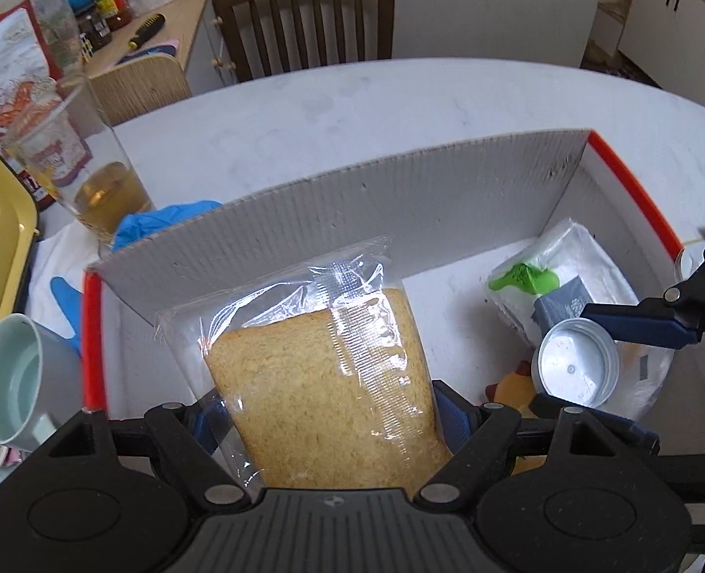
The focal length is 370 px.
farther of the spot at pixel (x=398, y=321) and the spot at pixel (x=556, y=286) - The spot at pixel (x=556, y=286)
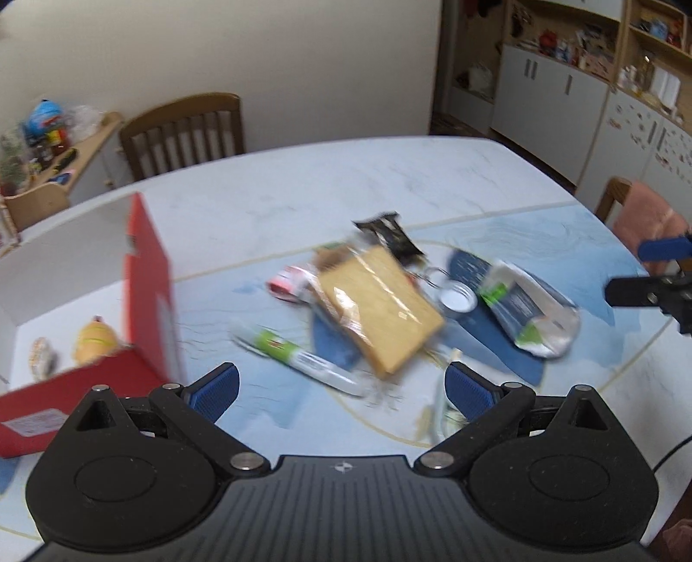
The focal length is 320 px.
farther of the spot at pixel (x=108, y=196) and the spot at pixel (x=90, y=189) - The spot at pixel (x=90, y=189)
